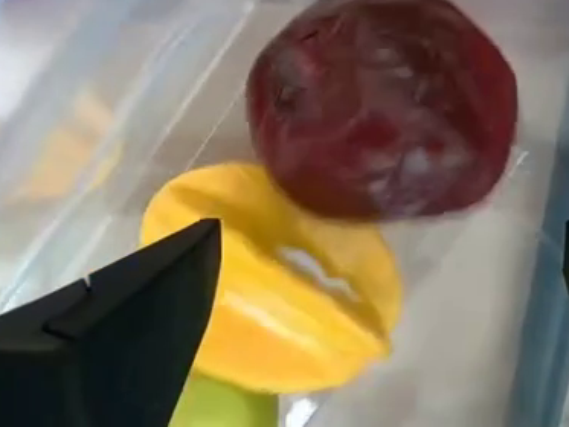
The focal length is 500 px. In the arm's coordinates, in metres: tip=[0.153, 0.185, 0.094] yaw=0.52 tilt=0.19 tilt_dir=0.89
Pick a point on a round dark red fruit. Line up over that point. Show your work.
Round dark red fruit: at (385, 99)
Going straight down, the gripper lands at: (366, 191)
Gap right in the image ≈ 0.004 m
Gap up in the image ≈ 0.025 m
Image right, in the arm's axes = (cos(yaw), sin(yaw)) = (cos(0.52), sin(0.52)) = (0.868, 0.497)
Image up, in the arm's axes = (-sin(yaw), cos(yaw)) = (-0.497, 0.868)
Move = gap right · image right + gap up · image up = 0.004 · (0.868, 0.497) + 0.025 · (-0.497, 0.868) = (-0.009, 0.024) m
Target = tip + move = (0.153, 0.185) + (-0.009, 0.024) = (0.144, 0.209) m
Distance to move = √((-0.009)² + 0.024²) = 0.026 m
Lined up before moving (within 0.02 m)? 0.026 ≥ 0.02, so no
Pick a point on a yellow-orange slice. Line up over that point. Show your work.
Yellow-orange slice: at (302, 298)
Going straight down, the gripper lands at: (366, 191)
Gap right in the image ≈ -0.018 m
Gap up in the image ≈ -0.042 m
Image right, in the arm's axes = (cos(yaw), sin(yaw)) = (cos(0.52), sin(0.52)) = (0.868, 0.497)
Image up, in the arm's axes = (-sin(yaw), cos(yaw)) = (-0.497, 0.868)
Move = gap right · image right + gap up · image up = -0.018 · (0.868, 0.497) + (-0.042) · (-0.497, 0.868) = (0.005, -0.045) m
Target = tip + move = (0.153, 0.185) + (0.005, -0.045) = (0.158, 0.140) m
Distance to move = √(0.005² + (-0.045)²) = 0.045 m
Lined up before moving (within 0.02 m)? 0.045 ≥ 0.02, so no
